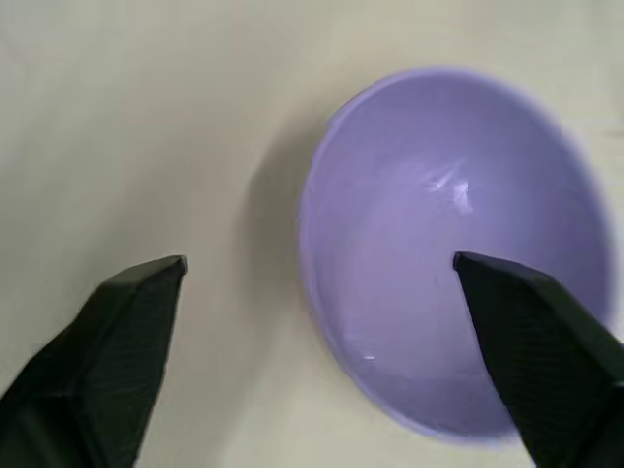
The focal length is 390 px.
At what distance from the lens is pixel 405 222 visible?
178 mm

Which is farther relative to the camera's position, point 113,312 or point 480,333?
point 480,333

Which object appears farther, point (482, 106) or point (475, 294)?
point (482, 106)

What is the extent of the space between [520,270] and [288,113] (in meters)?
0.128

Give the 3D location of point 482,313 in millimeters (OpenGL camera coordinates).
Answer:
(40, -18, -88)

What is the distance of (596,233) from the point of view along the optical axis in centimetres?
17.2

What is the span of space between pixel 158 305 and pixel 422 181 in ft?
0.451

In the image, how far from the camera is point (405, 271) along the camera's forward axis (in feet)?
0.569

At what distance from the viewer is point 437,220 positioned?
7.19 inches

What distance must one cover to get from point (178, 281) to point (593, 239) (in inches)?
7.00

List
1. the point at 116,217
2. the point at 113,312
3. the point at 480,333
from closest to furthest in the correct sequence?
the point at 113,312, the point at 480,333, the point at 116,217

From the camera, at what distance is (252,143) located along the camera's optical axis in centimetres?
16.8

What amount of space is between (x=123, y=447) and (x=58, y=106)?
0.429 ft

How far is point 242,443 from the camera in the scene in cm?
14.8

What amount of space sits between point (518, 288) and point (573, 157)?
0.440ft

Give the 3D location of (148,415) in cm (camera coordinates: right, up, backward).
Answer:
(-3.2, -3.7, -7.8)

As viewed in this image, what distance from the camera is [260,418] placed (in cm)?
15.2

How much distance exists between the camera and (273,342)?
0.524 ft

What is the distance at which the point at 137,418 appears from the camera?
0.237 feet

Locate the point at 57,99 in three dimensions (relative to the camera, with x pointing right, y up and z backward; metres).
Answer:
(-0.095, 0.051, -0.144)

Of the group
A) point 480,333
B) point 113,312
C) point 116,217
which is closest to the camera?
point 113,312

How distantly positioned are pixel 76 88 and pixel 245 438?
150 millimetres

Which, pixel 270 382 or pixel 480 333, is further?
pixel 270 382
